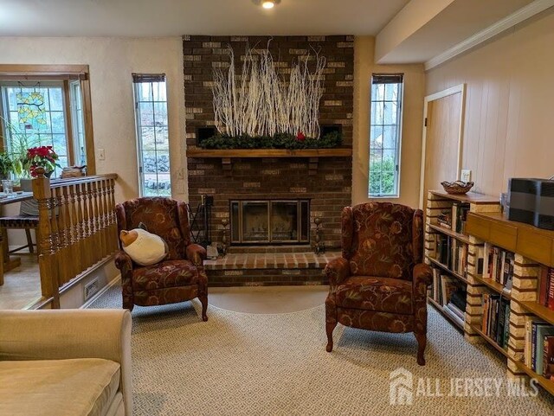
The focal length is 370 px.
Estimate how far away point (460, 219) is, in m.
2.959
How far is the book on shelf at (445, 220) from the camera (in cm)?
320.5
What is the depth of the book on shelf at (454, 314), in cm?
298.6
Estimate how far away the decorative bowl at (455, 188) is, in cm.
301.0
